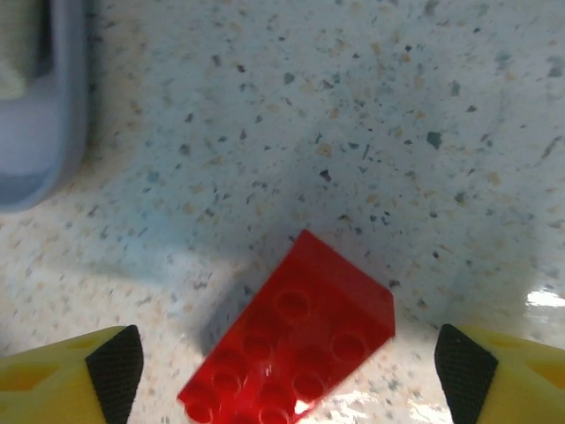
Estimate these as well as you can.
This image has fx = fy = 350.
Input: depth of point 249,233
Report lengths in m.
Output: ~0.102 m
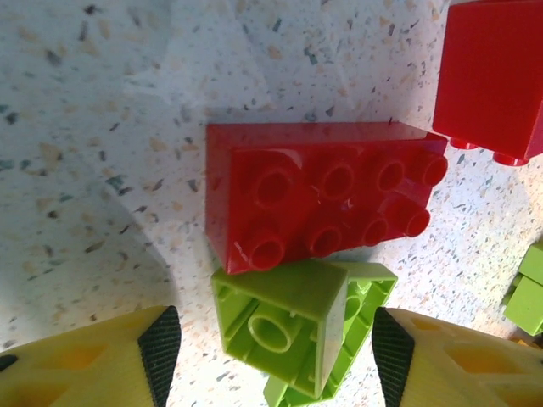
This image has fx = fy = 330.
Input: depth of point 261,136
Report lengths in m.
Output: ~0.074 m
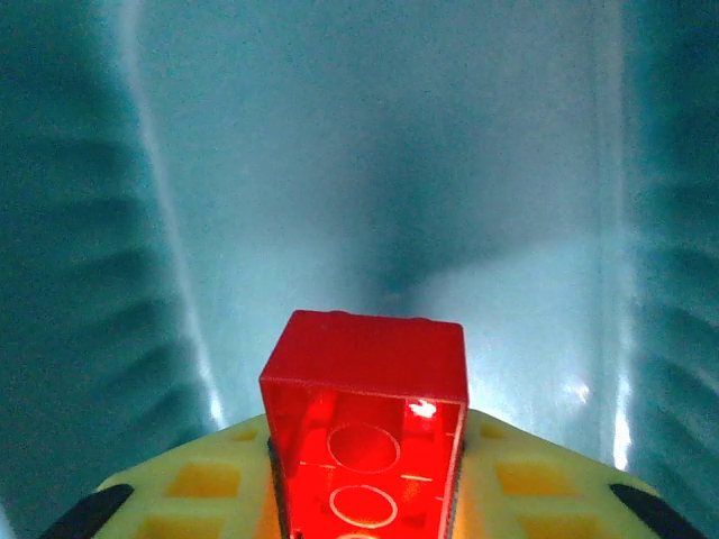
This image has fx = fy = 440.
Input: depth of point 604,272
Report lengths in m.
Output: ~0.119 m
